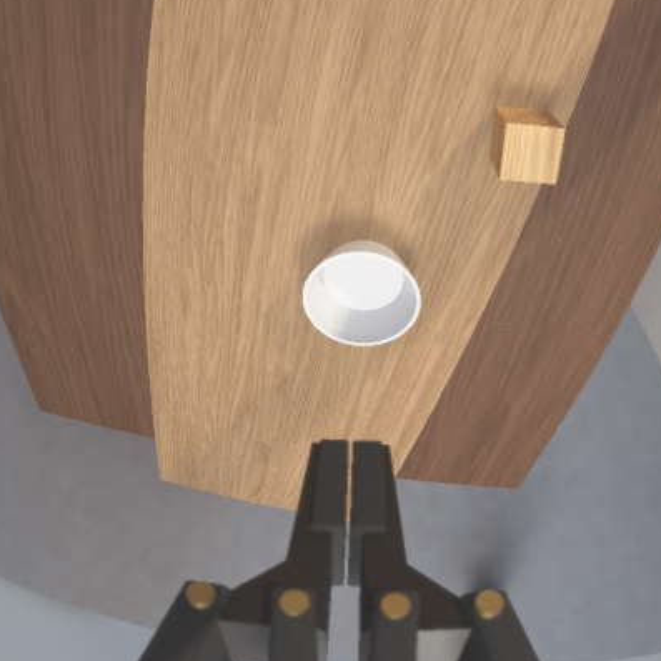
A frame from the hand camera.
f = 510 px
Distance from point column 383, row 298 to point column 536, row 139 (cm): 15.3 centimetres
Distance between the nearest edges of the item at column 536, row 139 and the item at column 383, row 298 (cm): 7.8 centimetres
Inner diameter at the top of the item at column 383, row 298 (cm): 7.0 centimetres
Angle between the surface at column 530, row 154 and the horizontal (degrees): 0 deg
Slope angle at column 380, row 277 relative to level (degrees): 0 deg
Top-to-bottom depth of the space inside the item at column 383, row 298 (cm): 2.6 centimetres
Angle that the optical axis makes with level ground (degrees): 49 deg
